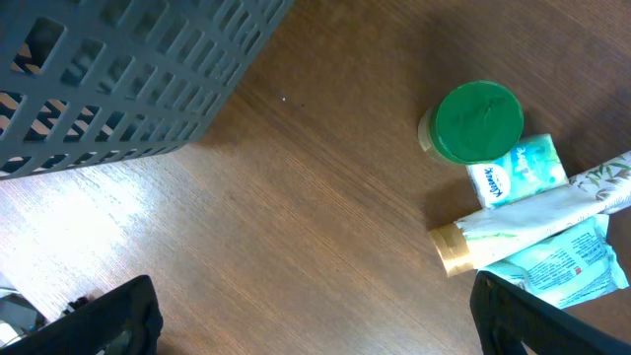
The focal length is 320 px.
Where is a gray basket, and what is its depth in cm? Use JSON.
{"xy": [123, 68], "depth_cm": 18.0}
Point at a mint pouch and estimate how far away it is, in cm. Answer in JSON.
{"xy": [526, 173], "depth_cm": 29.6}
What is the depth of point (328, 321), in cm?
36.1
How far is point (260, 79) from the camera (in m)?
0.363
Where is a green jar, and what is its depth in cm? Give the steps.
Location: (469, 128)
Edges: (446, 95), (497, 157)
Apparent size = √((497 - 446)² + (157 - 95)²) = 80 px
Real size ≈ 6.3 cm
Depth = focal length × real size / apparent size = 320 × 6.3 / 80 = 25.2 cm
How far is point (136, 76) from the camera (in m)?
0.193
